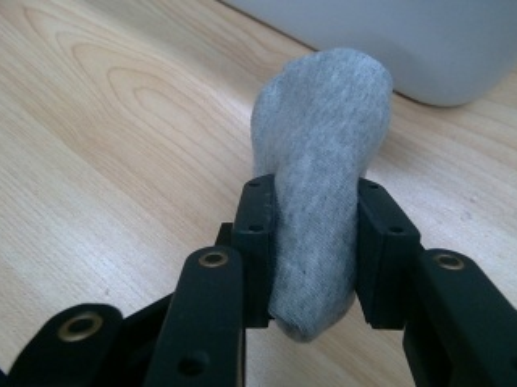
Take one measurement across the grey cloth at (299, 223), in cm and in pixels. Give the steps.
Physical size ~ 7.2 cm
Opposite edges: (279, 323), (334, 50)
Size in the image = sqrt((334 - 279)**2 + (323 - 50)**2) = 278 px
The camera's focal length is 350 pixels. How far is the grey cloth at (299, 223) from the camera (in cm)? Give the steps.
Depth = focal length * physical size / size in the image = 350 * 7.2 / 278 = 9.1 cm
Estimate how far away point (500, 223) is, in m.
0.16
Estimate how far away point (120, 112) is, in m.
0.19
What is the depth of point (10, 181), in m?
0.18
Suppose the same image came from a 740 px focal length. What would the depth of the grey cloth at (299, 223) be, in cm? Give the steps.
Depth = focal length * physical size / size in the image = 740 * 7.2 / 278 = 19.2 cm
